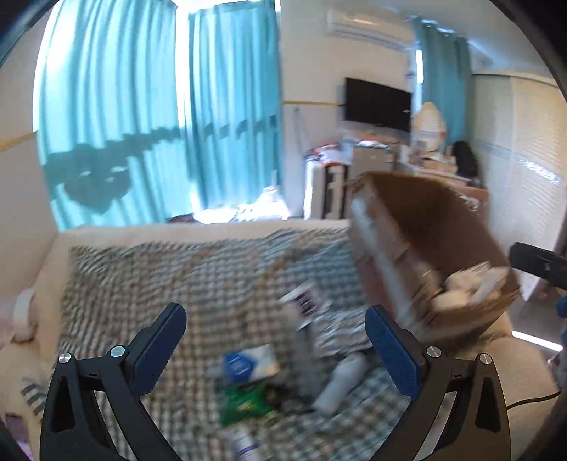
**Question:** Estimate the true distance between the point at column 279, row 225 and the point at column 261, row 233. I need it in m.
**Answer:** 0.07 m

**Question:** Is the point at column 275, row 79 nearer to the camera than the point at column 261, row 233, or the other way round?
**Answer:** The point at column 261, row 233

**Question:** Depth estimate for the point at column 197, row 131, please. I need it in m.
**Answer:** 1.84 m

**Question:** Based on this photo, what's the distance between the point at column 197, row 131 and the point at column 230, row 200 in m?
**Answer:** 0.83 m

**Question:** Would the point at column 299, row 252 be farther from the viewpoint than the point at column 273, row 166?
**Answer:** No

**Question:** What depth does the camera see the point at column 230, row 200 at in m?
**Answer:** 2.28 m

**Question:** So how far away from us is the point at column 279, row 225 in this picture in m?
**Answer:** 0.57 m

